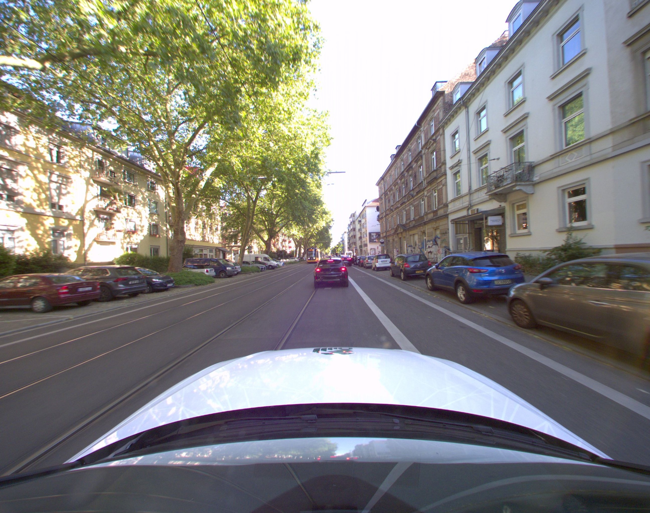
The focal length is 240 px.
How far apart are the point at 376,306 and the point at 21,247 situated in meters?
25.3

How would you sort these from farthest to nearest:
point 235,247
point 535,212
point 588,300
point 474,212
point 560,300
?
point 235,247
point 474,212
point 535,212
point 560,300
point 588,300

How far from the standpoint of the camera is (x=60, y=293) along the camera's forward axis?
29.4 feet

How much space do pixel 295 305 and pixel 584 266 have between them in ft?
21.3

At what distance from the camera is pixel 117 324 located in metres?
6.32

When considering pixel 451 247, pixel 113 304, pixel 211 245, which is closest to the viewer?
pixel 113 304

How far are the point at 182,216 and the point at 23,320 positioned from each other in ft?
35.5

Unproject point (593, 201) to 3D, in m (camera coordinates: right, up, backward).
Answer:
(10.39, 2.07, -9.57)

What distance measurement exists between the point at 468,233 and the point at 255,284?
15.5 metres

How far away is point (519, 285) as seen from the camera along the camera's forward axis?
5113 mm

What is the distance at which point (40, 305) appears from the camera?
8.91 meters

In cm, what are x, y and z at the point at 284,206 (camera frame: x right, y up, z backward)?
(-606, 646, -3245)

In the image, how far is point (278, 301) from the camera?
852 centimetres

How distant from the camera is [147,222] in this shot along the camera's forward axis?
95.7 ft

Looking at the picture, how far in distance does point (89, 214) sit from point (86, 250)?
10.9 feet

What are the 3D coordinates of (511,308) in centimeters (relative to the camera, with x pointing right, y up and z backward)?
(400, -116, -535)

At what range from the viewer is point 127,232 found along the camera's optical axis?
26.1 m

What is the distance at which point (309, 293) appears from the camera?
10.2 meters

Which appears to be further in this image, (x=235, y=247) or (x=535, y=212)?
(x=235, y=247)

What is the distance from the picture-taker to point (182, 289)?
15.0 m

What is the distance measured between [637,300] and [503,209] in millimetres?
13104

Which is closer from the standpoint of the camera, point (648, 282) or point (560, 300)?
point (648, 282)

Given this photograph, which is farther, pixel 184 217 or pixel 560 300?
pixel 184 217
